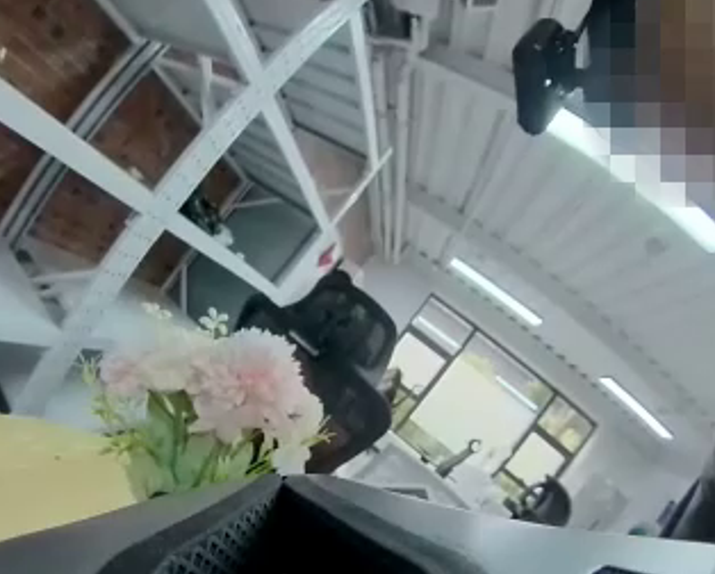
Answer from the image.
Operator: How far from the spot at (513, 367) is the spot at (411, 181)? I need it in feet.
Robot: About 10.7 ft, straight-line.
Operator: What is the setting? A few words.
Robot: A bright office or workshop
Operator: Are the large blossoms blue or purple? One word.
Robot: Pink
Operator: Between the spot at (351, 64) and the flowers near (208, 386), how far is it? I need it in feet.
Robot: It's about 4.2 ft.
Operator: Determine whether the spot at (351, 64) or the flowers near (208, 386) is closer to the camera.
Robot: That would be the flowers near (208, 386).
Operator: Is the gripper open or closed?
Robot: I can't tell for sure, because the gripper's jaws aren't clearly visible.
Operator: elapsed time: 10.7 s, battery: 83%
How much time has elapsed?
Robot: The elapsed time is 10.7 s.
